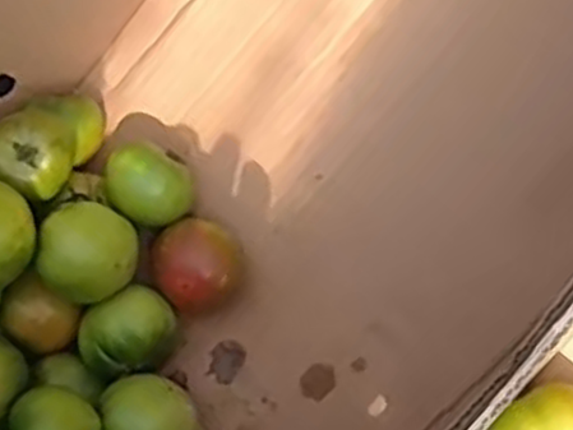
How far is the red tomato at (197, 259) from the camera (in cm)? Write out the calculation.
Edge pixels: (195, 216), (195, 315)
True size: about 6.1 cm
Apparent size = 315 - 216 = 99 px
Focal length: about 970 px
Distance from the camera = focal length * true size / apparent size = 970 * 6.1 / 99 = 59.8 cm
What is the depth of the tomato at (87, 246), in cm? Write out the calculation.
Edge pixels: (86, 200), (86, 306)
True size: about 6.2 cm
Apparent size = 306 - 200 = 106 px
Distance from the camera = focal length * true size / apparent size = 970 * 6.2 / 106 = 56.7 cm
